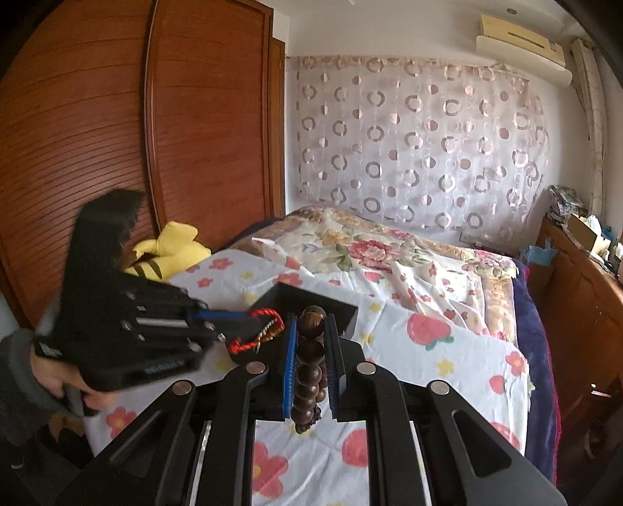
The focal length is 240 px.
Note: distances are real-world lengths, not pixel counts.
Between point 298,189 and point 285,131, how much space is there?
62.7 centimetres

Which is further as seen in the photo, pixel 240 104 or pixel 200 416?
pixel 240 104

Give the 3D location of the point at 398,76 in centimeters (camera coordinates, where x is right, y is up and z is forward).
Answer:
(72.4, 152.2, 142.2)

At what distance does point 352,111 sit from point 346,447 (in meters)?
2.20

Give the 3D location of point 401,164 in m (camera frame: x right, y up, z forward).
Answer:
(0.763, 0.823, 1.785)

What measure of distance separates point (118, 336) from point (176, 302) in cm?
7.1

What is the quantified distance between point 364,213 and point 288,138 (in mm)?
1065

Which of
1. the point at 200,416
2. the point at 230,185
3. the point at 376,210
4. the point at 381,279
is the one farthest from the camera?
the point at 376,210

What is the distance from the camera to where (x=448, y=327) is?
1.116ft

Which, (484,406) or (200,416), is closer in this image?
(200,416)

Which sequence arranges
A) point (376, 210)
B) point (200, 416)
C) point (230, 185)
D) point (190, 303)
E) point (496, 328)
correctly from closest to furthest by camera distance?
point (200, 416) → point (190, 303) → point (496, 328) → point (230, 185) → point (376, 210)

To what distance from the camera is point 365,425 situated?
8.55 inches

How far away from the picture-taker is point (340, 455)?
18.7cm

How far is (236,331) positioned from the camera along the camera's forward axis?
179mm

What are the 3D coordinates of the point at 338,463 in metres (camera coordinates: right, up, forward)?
(0.028, -0.205, 0.179)

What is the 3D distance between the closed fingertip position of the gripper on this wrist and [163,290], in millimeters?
136

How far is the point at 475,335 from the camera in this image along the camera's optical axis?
0.32 meters

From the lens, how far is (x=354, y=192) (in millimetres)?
2112

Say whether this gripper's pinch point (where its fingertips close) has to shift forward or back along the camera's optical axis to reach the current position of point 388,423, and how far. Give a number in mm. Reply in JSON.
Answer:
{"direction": "back", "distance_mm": 77}

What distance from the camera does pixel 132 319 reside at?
0.12m

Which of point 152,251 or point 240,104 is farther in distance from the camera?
point 240,104

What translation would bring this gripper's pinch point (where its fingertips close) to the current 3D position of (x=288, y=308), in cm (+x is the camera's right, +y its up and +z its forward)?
(-3.5, -3.4, 23.4)

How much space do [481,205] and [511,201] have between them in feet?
0.93

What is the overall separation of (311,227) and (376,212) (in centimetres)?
102.5

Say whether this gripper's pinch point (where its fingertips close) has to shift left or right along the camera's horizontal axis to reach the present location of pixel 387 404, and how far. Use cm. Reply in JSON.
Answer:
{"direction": "right", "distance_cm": 2.2}

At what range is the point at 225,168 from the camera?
1069 millimetres

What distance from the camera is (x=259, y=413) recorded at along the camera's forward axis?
6.5 centimetres
